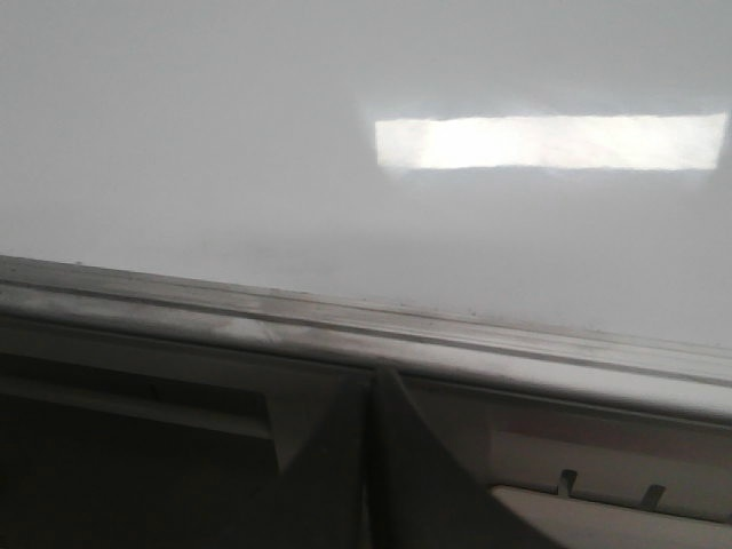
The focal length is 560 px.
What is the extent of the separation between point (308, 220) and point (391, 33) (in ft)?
0.245

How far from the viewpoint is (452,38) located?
0.661 ft

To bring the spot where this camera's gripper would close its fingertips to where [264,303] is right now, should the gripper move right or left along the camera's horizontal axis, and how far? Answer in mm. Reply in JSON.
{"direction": "left", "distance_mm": 37}

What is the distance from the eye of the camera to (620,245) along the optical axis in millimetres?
181

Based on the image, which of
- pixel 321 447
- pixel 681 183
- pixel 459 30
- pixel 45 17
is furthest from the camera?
pixel 45 17

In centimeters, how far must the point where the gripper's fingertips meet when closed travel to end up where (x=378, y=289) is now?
7.8

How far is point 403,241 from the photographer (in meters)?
0.194

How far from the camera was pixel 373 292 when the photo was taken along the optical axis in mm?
192

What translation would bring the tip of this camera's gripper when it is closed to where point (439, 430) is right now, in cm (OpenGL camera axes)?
(2.2, -2.4, -6.8)

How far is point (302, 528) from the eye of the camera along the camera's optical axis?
6.4cm

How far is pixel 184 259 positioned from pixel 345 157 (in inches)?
2.75

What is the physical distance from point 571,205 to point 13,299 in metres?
0.195

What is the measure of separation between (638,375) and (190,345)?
0.465 ft

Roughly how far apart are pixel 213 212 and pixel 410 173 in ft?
0.244

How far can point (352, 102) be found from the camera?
0.204 meters

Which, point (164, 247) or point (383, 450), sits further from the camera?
point (164, 247)

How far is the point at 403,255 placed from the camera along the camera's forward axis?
0.633ft

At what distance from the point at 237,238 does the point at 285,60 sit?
6.9cm

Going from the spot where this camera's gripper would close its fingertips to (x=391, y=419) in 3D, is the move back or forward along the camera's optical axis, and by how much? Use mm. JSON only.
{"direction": "back", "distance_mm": 25}

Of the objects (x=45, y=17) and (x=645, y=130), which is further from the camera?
(x=45, y=17)

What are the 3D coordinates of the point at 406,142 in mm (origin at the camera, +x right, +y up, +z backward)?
(13, 43, -198)

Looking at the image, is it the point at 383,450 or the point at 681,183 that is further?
the point at 681,183

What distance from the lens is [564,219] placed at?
0.185 metres

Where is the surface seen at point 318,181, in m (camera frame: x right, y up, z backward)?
(-0.019, 0.029, -0.202)

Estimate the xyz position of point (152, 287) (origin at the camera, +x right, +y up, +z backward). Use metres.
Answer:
(-0.078, -0.009, -0.200)

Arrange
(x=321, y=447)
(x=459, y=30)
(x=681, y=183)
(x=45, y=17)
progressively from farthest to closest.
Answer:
(x=45, y=17)
(x=459, y=30)
(x=681, y=183)
(x=321, y=447)

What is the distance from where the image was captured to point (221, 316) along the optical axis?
0.191 meters
